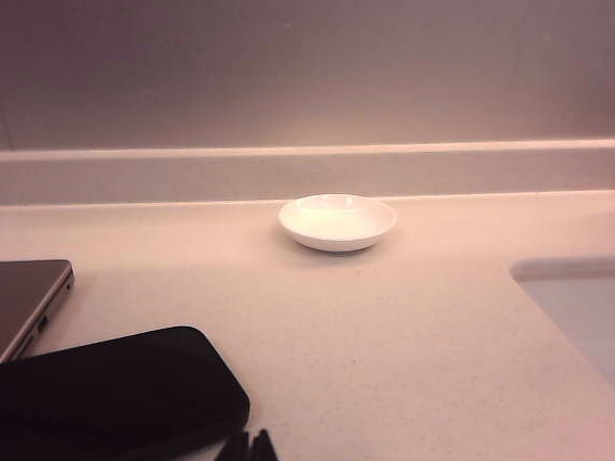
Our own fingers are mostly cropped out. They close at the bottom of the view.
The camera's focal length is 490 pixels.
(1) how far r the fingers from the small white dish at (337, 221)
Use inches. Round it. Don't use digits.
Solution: fifteen inches
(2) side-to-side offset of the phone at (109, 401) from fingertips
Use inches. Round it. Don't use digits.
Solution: three inches to the left
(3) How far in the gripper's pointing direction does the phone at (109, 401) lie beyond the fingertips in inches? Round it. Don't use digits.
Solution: four inches
